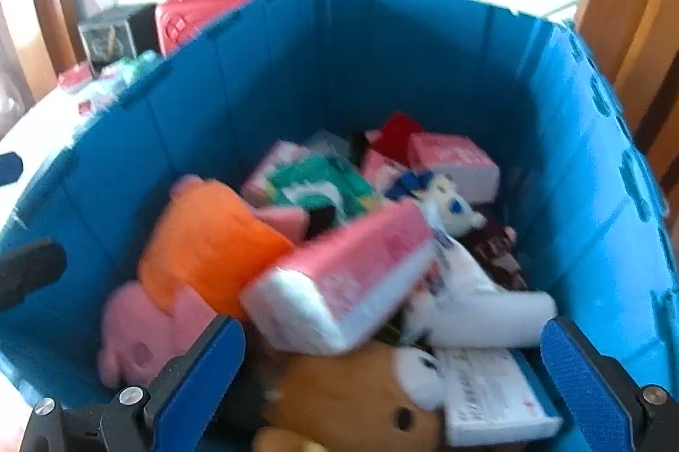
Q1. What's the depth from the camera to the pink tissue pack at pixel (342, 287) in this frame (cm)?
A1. 18.8 cm

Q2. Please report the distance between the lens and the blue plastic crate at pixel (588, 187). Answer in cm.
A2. 26.7 cm

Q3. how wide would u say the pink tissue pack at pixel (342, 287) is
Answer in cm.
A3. 6.3 cm

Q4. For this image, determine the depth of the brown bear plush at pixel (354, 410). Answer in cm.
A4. 17.4 cm

